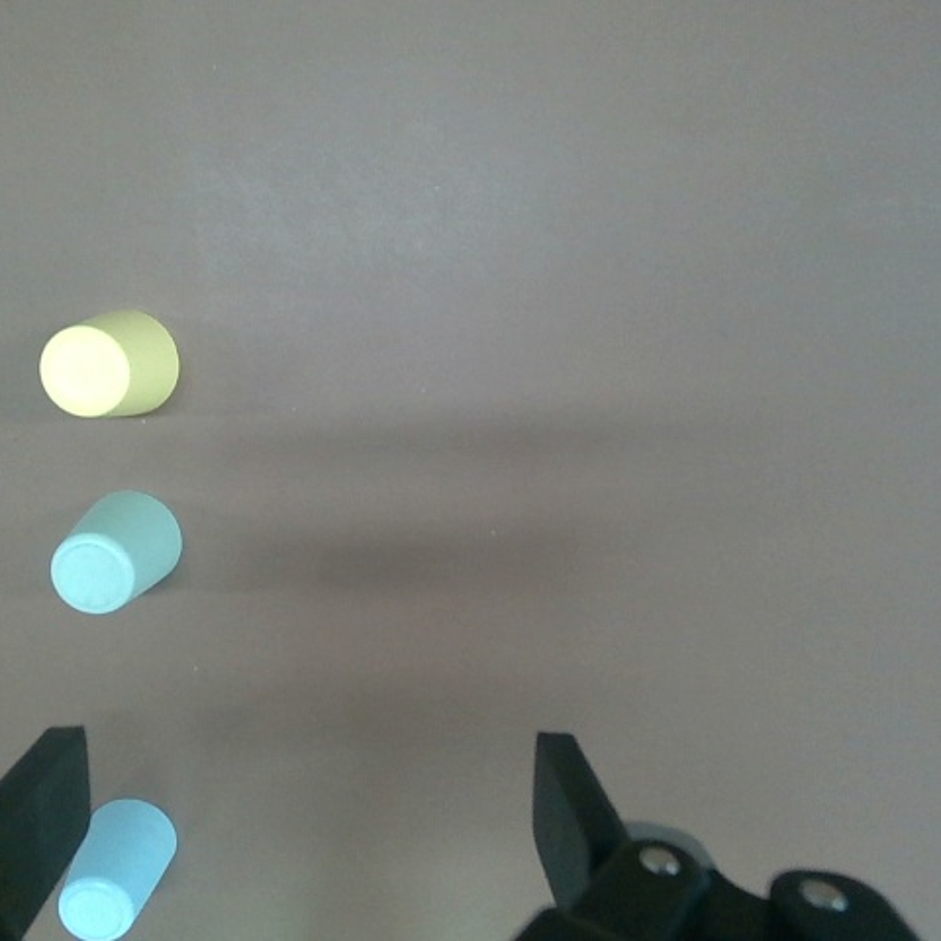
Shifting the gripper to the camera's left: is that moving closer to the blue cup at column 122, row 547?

yes

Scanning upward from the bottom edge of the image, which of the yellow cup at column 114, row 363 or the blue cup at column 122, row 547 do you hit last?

the yellow cup

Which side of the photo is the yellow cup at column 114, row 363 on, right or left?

left

